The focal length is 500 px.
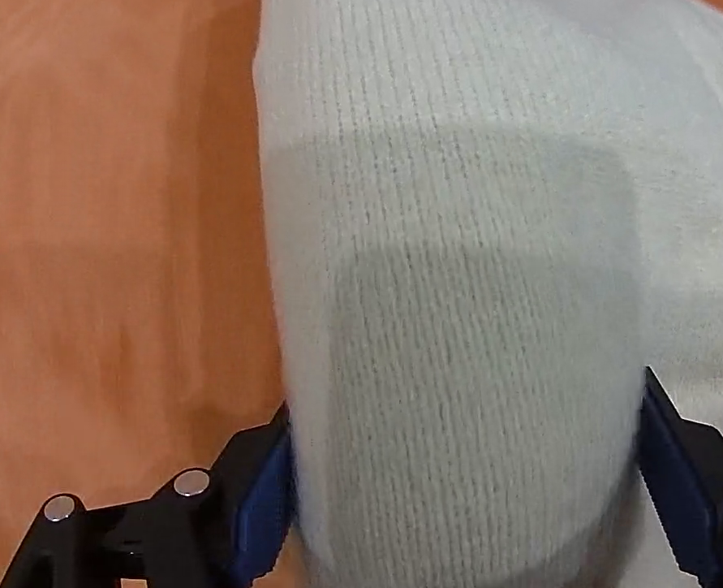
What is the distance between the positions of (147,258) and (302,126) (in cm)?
7.4

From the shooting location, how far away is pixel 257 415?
0.480 ft

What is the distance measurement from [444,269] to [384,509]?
5.3 centimetres

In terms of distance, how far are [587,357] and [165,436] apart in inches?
4.78

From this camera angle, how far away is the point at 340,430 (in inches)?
3.99

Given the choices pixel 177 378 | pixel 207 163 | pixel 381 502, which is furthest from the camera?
pixel 207 163

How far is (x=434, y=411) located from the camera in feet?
0.331

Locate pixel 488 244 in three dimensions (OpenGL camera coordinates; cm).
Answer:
(2.9, 1.1, -11.0)

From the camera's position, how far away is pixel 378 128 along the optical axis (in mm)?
115

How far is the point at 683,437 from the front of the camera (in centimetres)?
8.6

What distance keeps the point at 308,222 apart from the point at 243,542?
0.069m

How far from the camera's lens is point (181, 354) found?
0.487 feet

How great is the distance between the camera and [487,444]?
0.327 ft

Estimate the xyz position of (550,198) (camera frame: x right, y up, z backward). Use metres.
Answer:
(0.048, 0.024, -0.119)

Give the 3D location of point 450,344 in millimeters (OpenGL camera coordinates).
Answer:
(19, -11, -104)

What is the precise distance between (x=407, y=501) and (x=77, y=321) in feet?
0.392

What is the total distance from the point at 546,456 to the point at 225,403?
0.093 metres

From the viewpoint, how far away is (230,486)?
89mm

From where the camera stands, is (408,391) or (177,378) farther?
(177,378)

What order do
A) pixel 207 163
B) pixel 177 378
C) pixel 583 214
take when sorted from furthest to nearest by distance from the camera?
1. pixel 207 163
2. pixel 177 378
3. pixel 583 214

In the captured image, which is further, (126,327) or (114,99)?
(114,99)

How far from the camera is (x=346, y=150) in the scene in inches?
4.48

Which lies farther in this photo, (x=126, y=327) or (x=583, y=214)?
(x=126, y=327)
